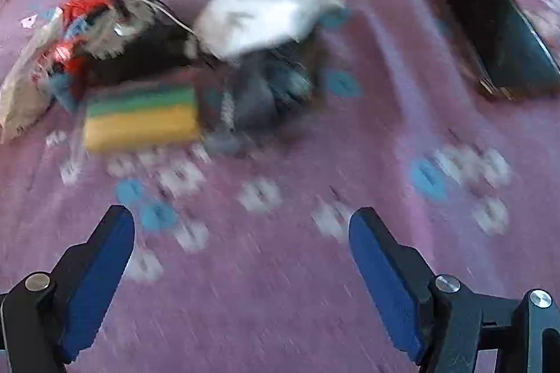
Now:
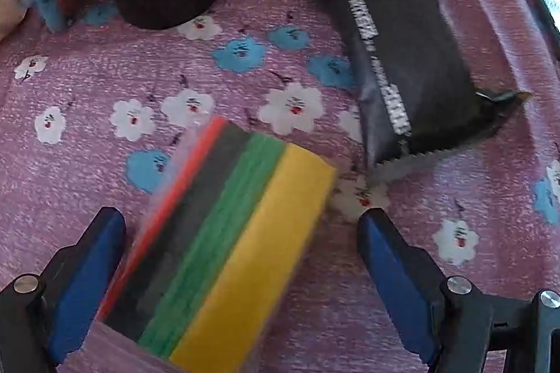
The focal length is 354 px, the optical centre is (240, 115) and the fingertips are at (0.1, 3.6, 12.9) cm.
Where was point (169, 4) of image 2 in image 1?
[141, 85]
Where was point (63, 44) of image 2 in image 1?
[76, 120]
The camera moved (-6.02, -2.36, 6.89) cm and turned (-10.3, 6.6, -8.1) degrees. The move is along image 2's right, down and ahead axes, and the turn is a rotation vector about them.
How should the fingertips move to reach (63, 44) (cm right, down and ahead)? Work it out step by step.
Match in image 1: (76, 120)
Lens distortion: significant, but it mostly cancels in the depth
Corrected for the turn = (76, 120) rotated by (10.3, -6.6, 8.1) degrees = (25, 26)
Shift in x = 25 - 63 = -38 px
Pixels from centre = 25 - 240 = -215 px
Depth = (focal length * move right - pixels from centre * move ahead) / shift = (354 * (-6.02) - (-215) * 6.89) / (-38) = (-2131.08 - (-1481.35)) / (-38) = -649.73 / (-38) = 17.1 cm
Right of the camera ≈ -9.6 cm
Down from the camera ≈ -3.8 cm
From the fingertips = (right, down, depth) - fingertips = (-9.6, -3.8, 17.1) - (0.1, 3.6, 12.9) = (-9.7, -7.4, 4.2) cm
Between the fingers? no
